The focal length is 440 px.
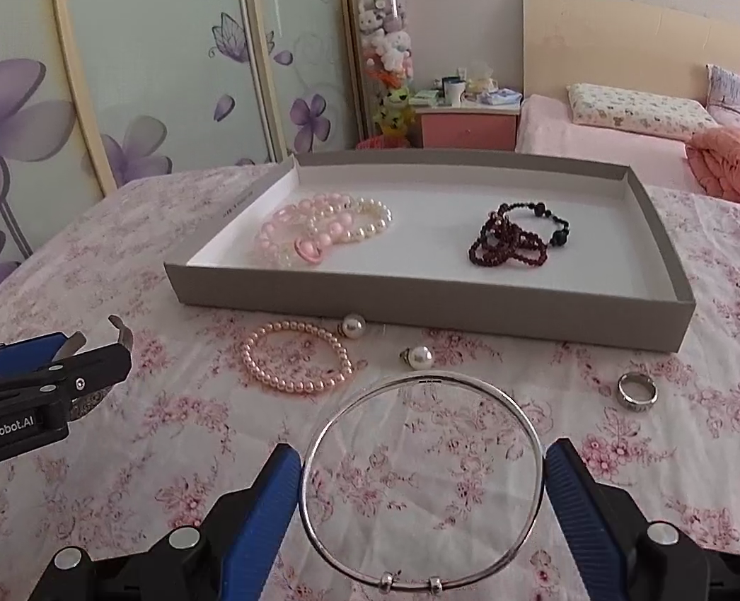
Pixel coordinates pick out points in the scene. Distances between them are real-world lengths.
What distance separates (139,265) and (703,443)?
436 millimetres

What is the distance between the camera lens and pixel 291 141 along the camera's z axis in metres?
1.726

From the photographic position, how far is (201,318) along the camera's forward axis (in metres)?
0.281

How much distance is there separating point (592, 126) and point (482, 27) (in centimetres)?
83.4

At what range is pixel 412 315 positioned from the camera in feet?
0.765

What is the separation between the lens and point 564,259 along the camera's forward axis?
271 mm

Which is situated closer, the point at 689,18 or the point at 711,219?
the point at 711,219

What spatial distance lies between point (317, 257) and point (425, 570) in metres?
0.221

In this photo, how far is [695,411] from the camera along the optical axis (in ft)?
0.530

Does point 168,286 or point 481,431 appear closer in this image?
point 481,431

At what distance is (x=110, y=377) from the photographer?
6.99 inches

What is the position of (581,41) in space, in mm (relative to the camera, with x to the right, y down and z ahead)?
(940, -1254, 1615)

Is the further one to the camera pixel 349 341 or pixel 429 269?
pixel 429 269

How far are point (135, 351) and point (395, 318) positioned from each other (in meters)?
0.177

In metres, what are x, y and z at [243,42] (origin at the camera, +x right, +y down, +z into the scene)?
(-0.482, -0.934, 1.334)

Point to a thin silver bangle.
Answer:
(426, 382)

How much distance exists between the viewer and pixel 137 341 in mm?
273

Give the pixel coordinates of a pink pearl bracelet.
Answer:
[295, 359]

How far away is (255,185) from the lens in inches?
14.82

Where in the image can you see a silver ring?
(636,389)
